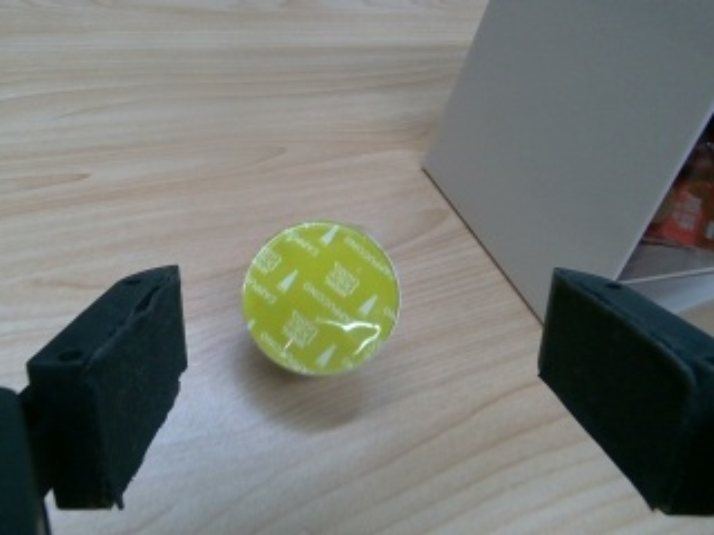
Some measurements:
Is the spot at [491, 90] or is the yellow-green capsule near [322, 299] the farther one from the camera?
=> I think the spot at [491, 90].
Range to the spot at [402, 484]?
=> It's 16.4 cm away.
